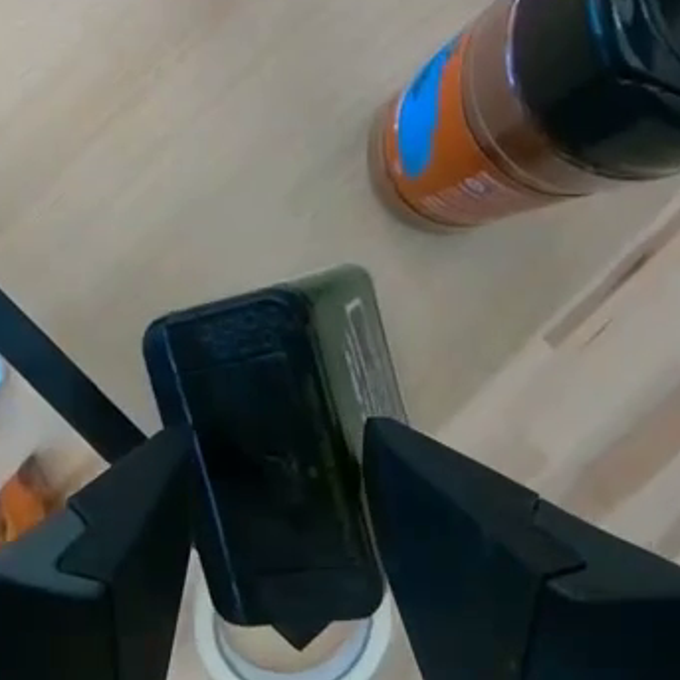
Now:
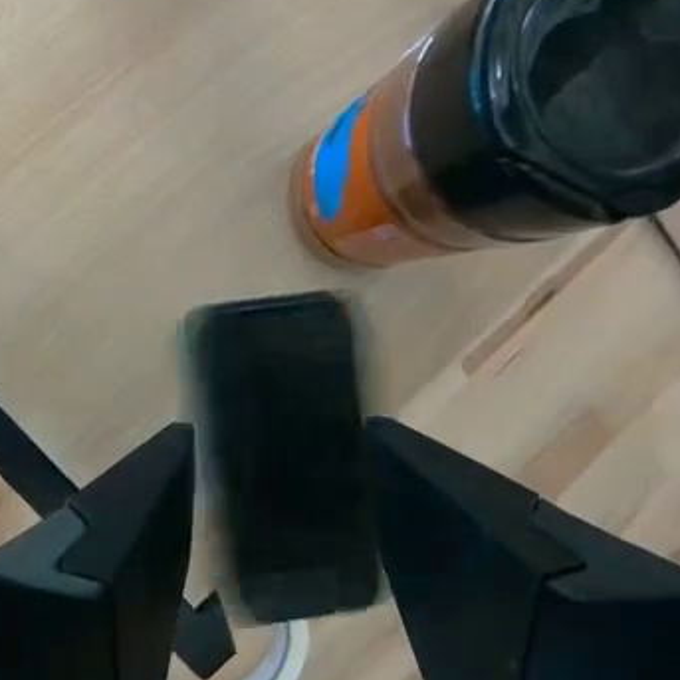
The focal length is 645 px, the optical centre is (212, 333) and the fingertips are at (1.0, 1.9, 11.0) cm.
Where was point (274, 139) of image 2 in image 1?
[350, 102]
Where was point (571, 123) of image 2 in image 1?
out of view
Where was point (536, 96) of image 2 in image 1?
[664, 9]
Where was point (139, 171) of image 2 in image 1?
[213, 141]
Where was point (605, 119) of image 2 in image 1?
out of view
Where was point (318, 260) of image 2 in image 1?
[401, 224]
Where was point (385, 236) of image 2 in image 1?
[480, 188]
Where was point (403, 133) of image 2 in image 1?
[505, 69]
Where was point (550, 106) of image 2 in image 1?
out of view
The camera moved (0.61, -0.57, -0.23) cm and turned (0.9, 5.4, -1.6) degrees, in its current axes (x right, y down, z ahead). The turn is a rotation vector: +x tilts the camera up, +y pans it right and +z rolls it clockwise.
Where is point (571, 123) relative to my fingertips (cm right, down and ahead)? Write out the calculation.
Same point in image 1: out of view, so can't triangulate
Depth by eye ≈ 9.4 cm
Right of the camera = (x − centre x) × depth ÷ focal length = (571 − 212) × 9.4 ÷ 645 = 5.2 cm
Down from the camera = (y − centre y) × depth ÷ focal length = (123 − 333) × 9.4 ÷ 645 = -3.1 cm
Offset = (right, down, depth) − fingertips = (5.2, -3.1, 9.4) − (1.0, 1.9, 11.0) = (4.2, -5.0, -1.6) cm
Between the fingers? no
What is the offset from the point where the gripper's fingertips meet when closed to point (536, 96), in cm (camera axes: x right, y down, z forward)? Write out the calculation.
Same point in image 1: (664, 9)
Lens distortion: small
With the camera's turn undone = (664, 9) rotated by (-0.9, -5.4, 1.6) degrees = (584, 51)
Shift in x = 584 − 536 = 48 px
Pixels from centre = 584 − 212 = 372 px
Depth = (focal length × move right − pixels from centre × move ahead) ÷ shift = (645 × 0.61 − 372 × (-0.23)) ÷ 48 = (393.45 − (-85.56)) ÷ 48 = 479.01 ÷ 48 = 10.0 cm
Right of the camera = (x − centre x) × depth ÷ focal length = (536 − 212) × 10.0 ÷ 645 = 5.0 cm
Down from the camera = (y − centre y) × depth ÷ focal length = (96 − 333) × 10.0 ÷ 645 = -3.7 cm
Offset = (right, down, depth) − fingertips = (5.0, -3.7, 10.0) − (1.0, 1.9, 11.0) = (4.0, -5.6, -1.0) cm
Between the fingers? no
